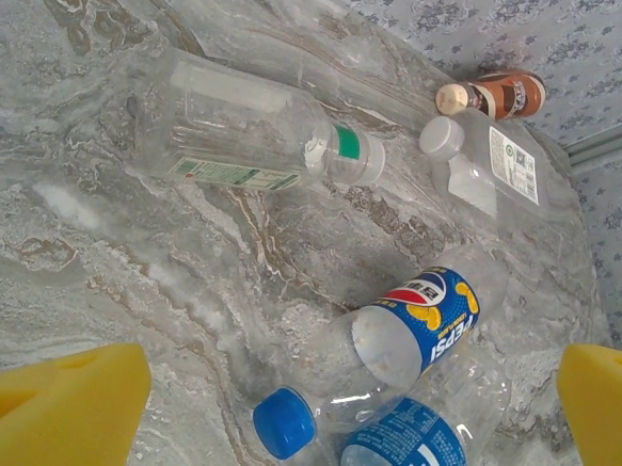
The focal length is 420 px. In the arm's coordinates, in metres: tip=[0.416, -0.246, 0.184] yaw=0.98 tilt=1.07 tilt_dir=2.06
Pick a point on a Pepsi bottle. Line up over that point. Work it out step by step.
Pepsi bottle: at (411, 322)
Where the gripper would land: (138, 387)
Offset right in the image ≈ 0.136 m
Offset up in the image ≈ 0.041 m
Image right, in the arm's axes = (cos(yaw), sin(yaw)) = (cos(0.98), sin(0.98)) = (0.557, 0.830)
Image up, in the arm's axes = (-sin(yaw), cos(yaw)) = (-0.830, 0.557)
Move = offset right × image right + offset up × image up = 0.136 × (0.557, 0.830) + 0.041 × (-0.830, 0.557) = (0.042, 0.136) m
New position = tip + move = (0.416, -0.246) + (0.042, 0.136) = (0.458, -0.110) m
Distance to move = √(0.042² + 0.136²) = 0.142 m
Lined up to begin with (within 0.02 m)? 0.142 ≥ 0.02, so no
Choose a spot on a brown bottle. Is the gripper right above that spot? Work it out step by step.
Brown bottle: at (496, 93)
Where the gripper would land: (138, 387)
Offset right in the image ≈ 0.303 m
Offset up in the image ≈ 0.316 m
Image right, in the arm's axes = (cos(yaw), sin(yaw)) = (cos(0.98), sin(0.98)) = (0.557, 0.830)
Image up, in the arm's axes = (-sin(yaw), cos(yaw)) = (-0.830, 0.557)
Move = offset right × image right + offset up × image up = 0.303 × (0.557, 0.830) + 0.316 × (-0.830, 0.557) = (-0.094, 0.428) m
New position = tip + move = (0.416, -0.246) + (-0.094, 0.428) = (0.322, 0.182) m
Distance to move = √((-0.094)² + 0.428²) = 0.438 m
Lined up (within 0.02 m)? 0.438 ≥ 0.02, so no
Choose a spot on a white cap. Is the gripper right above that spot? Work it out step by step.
White cap: at (442, 138)
Where the gripper would land: (138, 387)
Offset right in the image ≈ 0.208 m
Offset up in the image ≈ 0.219 m
Image right, in the arm's axes = (cos(yaw), sin(yaw)) = (cos(0.98), sin(0.98)) = (0.557, 0.830)
Image up, in the arm's axes = (-sin(yaw), cos(yaw)) = (-0.830, 0.557)
Move = offset right × image right + offset up × image up = 0.208 × (0.557, 0.830) + 0.219 × (-0.830, 0.557) = (-0.066, 0.295) m
New position = tip + move = (0.416, -0.246) + (-0.066, 0.295) = (0.350, 0.049) m
Distance to move = √((-0.066)² + 0.295²) = 0.302 m
Lined up (within 0.02 m)? 0.302 ≥ 0.02, so no
